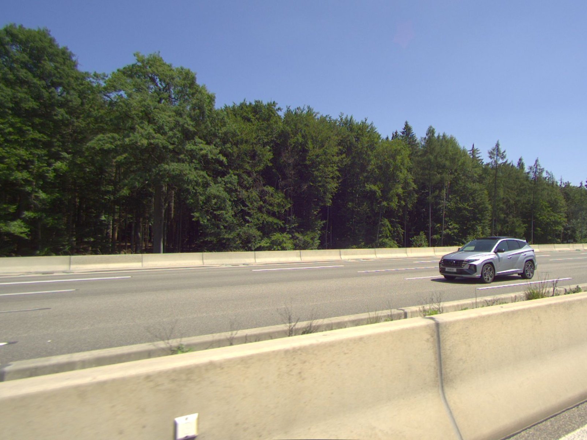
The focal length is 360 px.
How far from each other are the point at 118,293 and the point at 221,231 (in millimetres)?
33020

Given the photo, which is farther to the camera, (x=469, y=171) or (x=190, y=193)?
(x=469, y=171)

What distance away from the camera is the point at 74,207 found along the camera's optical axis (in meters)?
52.3

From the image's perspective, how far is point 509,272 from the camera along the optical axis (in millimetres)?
13386

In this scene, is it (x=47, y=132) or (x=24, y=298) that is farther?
(x=47, y=132)

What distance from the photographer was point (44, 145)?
46.3 meters

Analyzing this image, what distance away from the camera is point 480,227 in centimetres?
7124

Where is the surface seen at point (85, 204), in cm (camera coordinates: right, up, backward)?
(-3100, 227, -5647)

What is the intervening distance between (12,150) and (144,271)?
26843 millimetres

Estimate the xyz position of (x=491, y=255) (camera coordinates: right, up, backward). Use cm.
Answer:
(769, -131, -1348)

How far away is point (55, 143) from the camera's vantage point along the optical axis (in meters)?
42.9

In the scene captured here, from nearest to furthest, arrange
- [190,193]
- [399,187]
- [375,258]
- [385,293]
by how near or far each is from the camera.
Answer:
1. [385,293]
2. [375,258]
3. [190,193]
4. [399,187]

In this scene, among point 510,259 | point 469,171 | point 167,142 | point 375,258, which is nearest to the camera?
point 510,259

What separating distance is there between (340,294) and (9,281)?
469 inches

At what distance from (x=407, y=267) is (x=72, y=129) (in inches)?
1619

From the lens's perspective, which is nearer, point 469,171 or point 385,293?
point 385,293

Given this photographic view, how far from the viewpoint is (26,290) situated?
40.4ft

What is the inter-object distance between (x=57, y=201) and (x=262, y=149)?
24134 millimetres

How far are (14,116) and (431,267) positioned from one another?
39941mm

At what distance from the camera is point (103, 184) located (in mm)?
52096

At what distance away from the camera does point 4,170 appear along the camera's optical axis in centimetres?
3597

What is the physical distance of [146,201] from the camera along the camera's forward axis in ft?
153

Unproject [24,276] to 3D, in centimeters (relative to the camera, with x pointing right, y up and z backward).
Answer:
(-969, -197, -1382)
